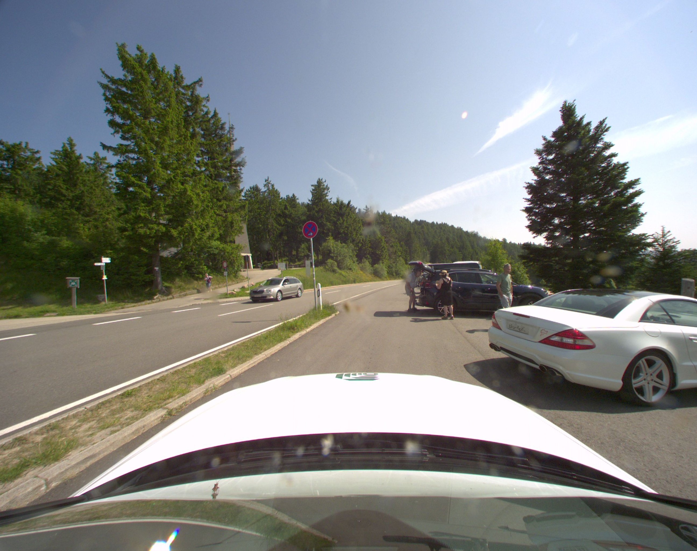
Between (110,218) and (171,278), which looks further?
(110,218)

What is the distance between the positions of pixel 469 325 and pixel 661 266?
2477cm

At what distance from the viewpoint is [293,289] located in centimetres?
1744

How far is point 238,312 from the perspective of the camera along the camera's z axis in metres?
11.0

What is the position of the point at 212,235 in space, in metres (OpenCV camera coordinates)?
(-11.60, -3.13, 21.52)

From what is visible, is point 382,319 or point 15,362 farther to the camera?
point 382,319

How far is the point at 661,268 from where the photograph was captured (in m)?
20.4

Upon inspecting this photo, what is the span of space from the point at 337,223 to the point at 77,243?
151 feet

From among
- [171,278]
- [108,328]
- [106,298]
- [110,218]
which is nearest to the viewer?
[108,328]

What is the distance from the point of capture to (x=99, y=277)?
1970 cm

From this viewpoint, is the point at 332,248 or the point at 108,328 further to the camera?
the point at 332,248

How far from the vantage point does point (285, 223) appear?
66.8 meters

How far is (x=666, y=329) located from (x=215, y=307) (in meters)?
15.1

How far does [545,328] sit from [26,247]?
31.0 metres

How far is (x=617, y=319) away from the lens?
3251mm

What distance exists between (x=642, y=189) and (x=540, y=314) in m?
16.9

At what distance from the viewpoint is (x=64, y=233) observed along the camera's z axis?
2297 centimetres

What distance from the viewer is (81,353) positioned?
5.35m

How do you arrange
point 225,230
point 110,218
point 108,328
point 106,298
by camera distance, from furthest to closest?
point 110,218 > point 225,230 > point 106,298 > point 108,328

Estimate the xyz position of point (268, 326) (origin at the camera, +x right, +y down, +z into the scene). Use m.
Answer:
(-2.50, 1.52, 7.69)

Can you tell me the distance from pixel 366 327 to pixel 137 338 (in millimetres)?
5920

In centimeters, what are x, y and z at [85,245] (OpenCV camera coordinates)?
(-2128, -220, 2069)

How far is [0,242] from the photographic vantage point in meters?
18.3
